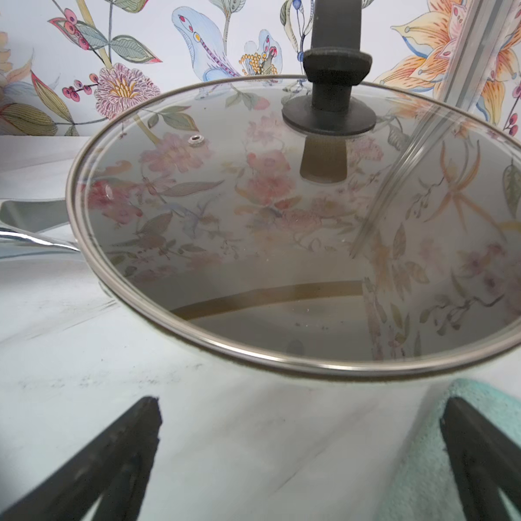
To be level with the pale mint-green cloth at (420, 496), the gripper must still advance 1.6 centimetres.
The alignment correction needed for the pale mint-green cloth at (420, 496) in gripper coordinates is 5.9 centimetres to the right and 7.9 centimetres down.
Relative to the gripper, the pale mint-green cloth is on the right.
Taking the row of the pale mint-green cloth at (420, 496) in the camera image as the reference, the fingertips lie above it.
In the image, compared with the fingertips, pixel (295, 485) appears lower.
